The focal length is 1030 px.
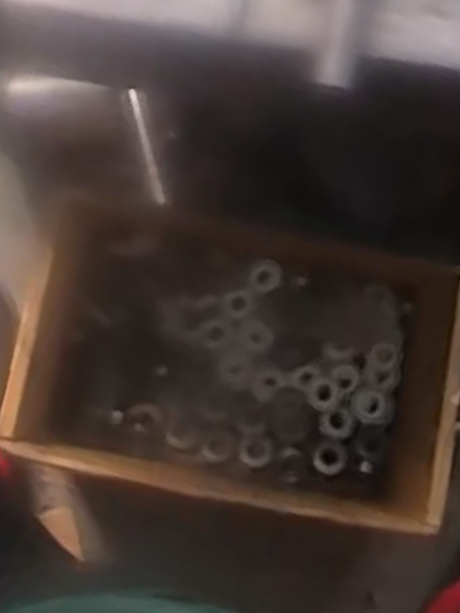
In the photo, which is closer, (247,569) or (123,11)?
(123,11)

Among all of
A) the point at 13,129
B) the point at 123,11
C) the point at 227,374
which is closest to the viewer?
the point at 123,11

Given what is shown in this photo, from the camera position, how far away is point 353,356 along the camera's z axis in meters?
0.842

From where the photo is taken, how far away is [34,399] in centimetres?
83.5

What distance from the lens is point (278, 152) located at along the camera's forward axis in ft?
2.821

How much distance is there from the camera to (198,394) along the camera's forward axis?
2.792ft

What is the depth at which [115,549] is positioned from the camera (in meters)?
0.897

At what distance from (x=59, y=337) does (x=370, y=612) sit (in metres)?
0.340

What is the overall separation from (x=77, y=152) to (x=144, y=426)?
22.8 centimetres

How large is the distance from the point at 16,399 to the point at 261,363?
0.739ft

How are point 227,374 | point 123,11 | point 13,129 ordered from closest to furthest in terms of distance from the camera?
point 123,11
point 13,129
point 227,374

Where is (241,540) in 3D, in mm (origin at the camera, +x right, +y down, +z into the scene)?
(9, 195, 895)

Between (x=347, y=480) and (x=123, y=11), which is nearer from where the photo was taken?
(x=123, y=11)

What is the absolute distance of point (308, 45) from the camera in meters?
0.471

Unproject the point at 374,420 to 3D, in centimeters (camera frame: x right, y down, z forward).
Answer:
(11.6, 9.0, 84.0)

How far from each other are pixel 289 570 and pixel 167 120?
38.9cm

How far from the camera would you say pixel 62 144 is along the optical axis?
79.1 cm

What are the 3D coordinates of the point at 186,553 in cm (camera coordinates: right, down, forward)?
(-3.7, 20.7, 89.7)

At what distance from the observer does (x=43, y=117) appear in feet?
2.547

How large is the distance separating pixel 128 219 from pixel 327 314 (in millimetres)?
181

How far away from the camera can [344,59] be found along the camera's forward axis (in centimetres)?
47.0

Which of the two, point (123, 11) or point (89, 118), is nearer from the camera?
point (123, 11)

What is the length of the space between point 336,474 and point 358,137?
268 mm
